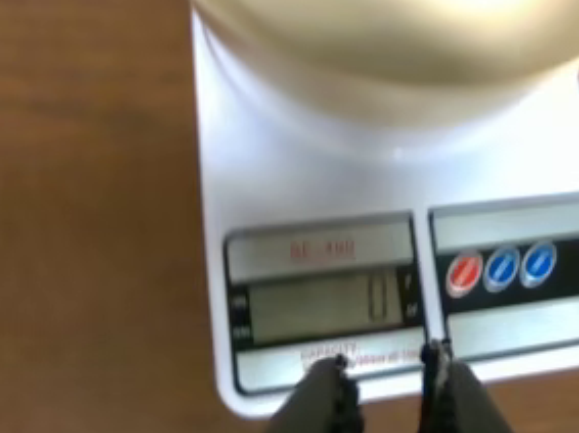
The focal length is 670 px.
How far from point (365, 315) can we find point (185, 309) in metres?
0.07

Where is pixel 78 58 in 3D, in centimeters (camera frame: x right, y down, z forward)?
(-8.2, -6.3, 27.6)

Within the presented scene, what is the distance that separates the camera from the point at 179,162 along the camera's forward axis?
264 millimetres

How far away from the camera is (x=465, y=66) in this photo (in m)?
0.23

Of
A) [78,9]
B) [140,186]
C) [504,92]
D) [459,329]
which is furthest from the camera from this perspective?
[78,9]

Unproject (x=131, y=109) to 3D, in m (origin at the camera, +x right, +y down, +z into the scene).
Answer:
(-0.060, -0.042, 0.270)

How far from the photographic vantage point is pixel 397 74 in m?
0.23

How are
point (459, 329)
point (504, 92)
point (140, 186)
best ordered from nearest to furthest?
1. point (504, 92)
2. point (459, 329)
3. point (140, 186)

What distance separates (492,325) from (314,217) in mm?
74

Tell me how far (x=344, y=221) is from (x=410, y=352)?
5.1 cm

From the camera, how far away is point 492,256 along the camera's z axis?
23.6 centimetres

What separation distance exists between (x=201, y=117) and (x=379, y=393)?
116mm

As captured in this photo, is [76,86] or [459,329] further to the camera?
[76,86]

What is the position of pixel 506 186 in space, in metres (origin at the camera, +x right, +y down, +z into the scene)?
(0.081, -0.011, 0.241)

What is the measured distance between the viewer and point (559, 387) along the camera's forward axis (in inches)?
9.45

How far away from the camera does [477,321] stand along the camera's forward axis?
23.2 cm

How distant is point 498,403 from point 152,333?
12.6 centimetres

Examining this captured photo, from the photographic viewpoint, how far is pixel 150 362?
24.3cm

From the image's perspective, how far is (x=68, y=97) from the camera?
0.27 m

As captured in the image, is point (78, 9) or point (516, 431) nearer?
point (516, 431)

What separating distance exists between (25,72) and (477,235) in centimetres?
18.6

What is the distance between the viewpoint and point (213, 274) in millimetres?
233
